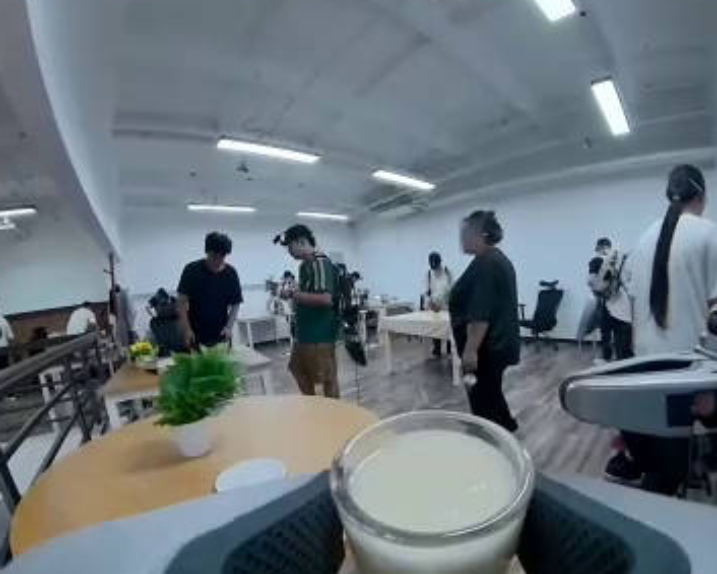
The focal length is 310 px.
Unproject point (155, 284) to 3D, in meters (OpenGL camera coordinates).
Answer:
(-3.777, 0.104, -5.469)

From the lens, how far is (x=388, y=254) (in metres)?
6.641

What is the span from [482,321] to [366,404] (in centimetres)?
187.9

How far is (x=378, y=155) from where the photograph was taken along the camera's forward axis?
521.1 centimetres

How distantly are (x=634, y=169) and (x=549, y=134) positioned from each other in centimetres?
139.5

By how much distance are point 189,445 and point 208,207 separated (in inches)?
218.85

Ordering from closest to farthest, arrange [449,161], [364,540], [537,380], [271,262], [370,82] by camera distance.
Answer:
[364,540] → [537,380] → [370,82] → [449,161] → [271,262]

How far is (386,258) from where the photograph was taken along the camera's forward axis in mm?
6665

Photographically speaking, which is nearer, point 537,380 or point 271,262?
point 537,380

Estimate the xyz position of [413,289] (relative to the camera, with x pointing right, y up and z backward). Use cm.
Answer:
(110.7, -3.1, -620.5)

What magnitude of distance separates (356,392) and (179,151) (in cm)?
415.8

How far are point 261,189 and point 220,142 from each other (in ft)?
10.090

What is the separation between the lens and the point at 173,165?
4555 mm

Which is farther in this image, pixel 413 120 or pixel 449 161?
pixel 449 161

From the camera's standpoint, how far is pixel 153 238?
18.075ft

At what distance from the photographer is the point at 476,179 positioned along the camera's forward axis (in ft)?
16.342

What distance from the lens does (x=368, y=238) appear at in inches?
272.83

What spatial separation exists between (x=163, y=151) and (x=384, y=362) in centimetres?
440.9

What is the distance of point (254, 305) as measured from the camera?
647.4 cm

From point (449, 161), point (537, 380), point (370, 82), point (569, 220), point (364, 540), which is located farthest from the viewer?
point (449, 161)

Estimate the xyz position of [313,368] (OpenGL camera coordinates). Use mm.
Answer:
(-362, -630, -2390)

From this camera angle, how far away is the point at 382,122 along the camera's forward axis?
422.8cm

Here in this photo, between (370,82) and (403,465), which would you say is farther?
(370,82)
